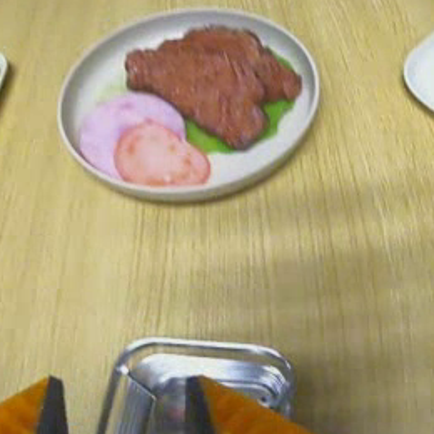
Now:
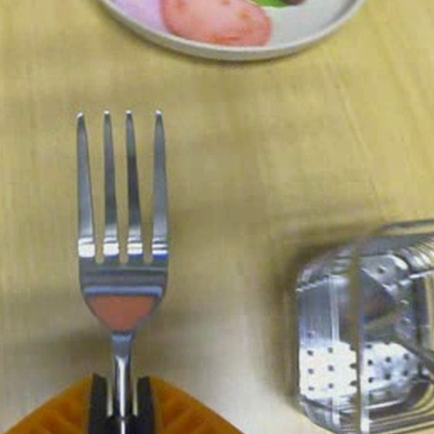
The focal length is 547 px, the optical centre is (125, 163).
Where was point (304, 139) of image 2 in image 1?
[212, 272]
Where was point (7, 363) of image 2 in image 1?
out of view
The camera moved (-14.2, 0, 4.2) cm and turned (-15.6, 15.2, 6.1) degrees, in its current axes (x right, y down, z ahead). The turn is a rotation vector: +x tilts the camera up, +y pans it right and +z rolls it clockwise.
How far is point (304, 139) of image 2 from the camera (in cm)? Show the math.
In image 1: (212, 272)
Lens distortion: too large to triangulate
Depth by eye ~ 31.5 cm
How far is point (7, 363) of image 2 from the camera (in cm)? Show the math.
In image 1: out of view, so can't triangulate
Depth by eye ~ 27.9 cm
